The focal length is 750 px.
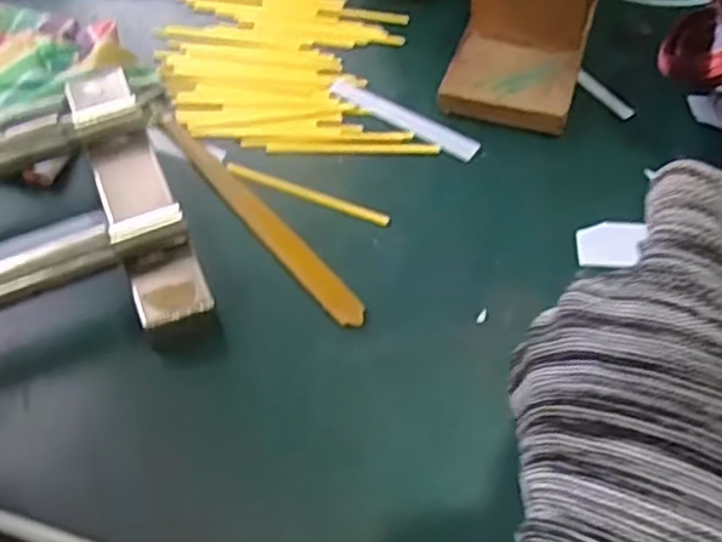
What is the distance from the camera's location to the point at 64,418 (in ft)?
1.248

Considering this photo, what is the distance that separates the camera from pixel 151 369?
393 mm

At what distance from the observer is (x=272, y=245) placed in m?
0.431

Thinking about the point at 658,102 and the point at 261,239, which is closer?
the point at 261,239

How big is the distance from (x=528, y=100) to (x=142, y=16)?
0.291 metres

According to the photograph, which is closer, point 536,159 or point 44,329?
point 44,329

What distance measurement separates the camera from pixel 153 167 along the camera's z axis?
1.454 feet

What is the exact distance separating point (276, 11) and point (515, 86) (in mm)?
191

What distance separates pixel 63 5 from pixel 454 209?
13.64 inches

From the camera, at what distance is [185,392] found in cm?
38.7

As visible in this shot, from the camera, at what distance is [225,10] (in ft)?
1.831

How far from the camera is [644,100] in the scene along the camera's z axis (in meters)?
0.493

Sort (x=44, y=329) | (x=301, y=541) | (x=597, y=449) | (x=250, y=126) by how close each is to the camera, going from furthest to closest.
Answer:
(x=250, y=126), (x=44, y=329), (x=301, y=541), (x=597, y=449)

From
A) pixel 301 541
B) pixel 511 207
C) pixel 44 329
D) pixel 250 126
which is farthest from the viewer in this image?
pixel 250 126

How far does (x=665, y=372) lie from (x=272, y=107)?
1.242ft

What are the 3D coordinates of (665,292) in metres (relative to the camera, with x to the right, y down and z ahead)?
(0.069, 0.005, 0.170)

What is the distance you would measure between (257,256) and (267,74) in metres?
0.155

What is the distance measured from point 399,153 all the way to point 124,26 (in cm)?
23.6

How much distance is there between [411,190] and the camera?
17.80 inches

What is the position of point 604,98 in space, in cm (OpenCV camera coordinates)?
(16.1, -11.4, 49.4)

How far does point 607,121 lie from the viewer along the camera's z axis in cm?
48.6

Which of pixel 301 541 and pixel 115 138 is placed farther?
pixel 115 138

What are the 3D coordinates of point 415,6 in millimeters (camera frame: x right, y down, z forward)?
(40, -195, 555)
